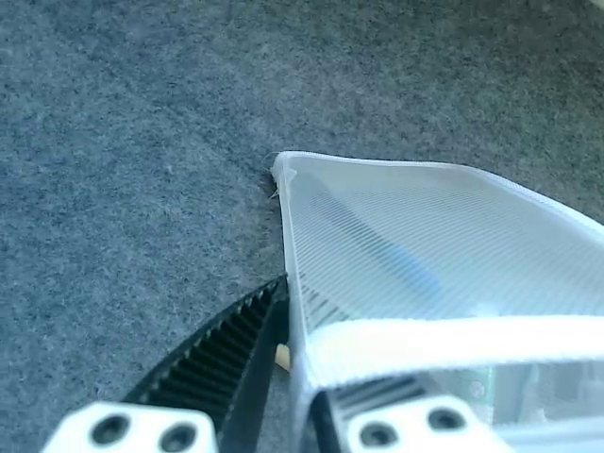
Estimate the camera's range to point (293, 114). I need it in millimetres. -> around 291 mm
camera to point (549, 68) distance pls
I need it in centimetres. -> around 33 cm
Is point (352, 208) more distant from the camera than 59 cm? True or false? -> false
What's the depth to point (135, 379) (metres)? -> around 0.24 m
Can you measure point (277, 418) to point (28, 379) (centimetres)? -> around 14 cm
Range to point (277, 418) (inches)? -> around 9 in
